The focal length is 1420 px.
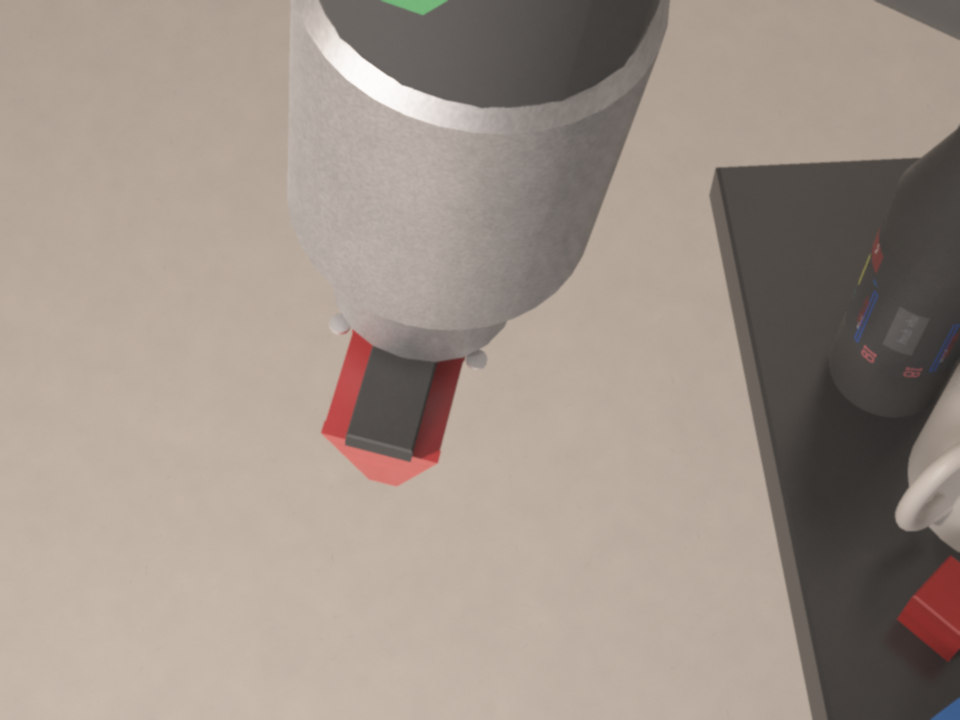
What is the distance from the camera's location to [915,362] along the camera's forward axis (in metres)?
0.689

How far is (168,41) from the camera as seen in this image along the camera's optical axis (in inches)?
82.81

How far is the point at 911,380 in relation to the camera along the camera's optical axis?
70.3 cm

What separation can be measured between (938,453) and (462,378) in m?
1.153

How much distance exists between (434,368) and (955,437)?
0.399 meters

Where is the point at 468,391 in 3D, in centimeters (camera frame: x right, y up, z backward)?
(-1.4, -4.0, -178.8)

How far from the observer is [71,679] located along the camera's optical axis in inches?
62.43

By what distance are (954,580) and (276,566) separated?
1.113 meters

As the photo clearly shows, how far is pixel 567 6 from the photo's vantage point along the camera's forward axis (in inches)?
8.22

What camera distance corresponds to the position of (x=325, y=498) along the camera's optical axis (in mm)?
1707

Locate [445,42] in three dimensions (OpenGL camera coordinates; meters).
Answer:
(-0.005, 0.048, -0.216)

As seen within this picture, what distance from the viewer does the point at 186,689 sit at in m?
1.581

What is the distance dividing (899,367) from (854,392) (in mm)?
40

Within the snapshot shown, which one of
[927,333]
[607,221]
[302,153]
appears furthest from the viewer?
[607,221]

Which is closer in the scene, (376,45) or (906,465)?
(376,45)

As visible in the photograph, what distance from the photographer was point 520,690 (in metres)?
1.583

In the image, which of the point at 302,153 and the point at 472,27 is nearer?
the point at 472,27

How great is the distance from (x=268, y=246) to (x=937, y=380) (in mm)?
1311

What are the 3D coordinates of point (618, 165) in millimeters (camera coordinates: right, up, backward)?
(193, 271, -1985)

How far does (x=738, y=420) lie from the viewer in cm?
176.9

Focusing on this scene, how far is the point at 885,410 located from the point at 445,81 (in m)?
0.553

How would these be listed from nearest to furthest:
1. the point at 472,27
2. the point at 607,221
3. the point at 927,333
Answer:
the point at 472,27 → the point at 927,333 → the point at 607,221
